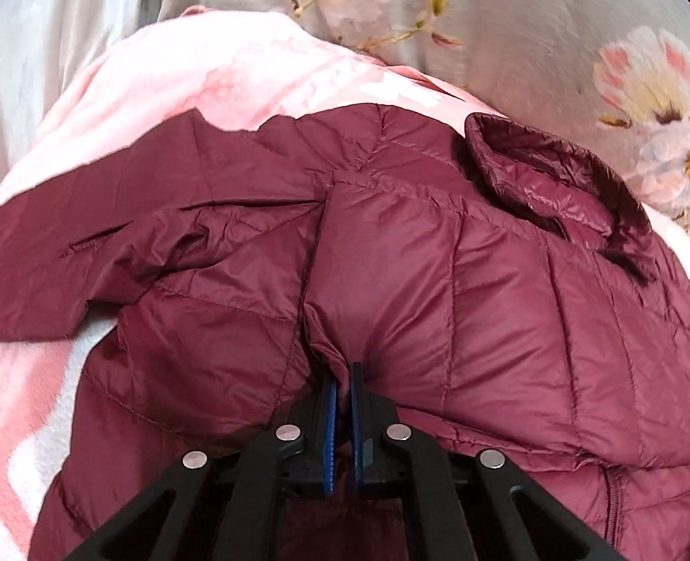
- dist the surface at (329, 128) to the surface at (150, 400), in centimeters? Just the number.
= 21.5
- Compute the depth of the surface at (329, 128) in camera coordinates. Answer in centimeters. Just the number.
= 21.5
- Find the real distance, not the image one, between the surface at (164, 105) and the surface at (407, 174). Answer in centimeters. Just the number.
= 23.8
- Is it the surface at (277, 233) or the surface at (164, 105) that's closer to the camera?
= surface at (277, 233)
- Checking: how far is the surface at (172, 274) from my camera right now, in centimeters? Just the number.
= 11.6
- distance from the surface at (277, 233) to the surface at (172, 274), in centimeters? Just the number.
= 5.2
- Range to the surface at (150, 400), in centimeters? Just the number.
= 8.4
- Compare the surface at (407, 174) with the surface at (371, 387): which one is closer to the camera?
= surface at (371, 387)
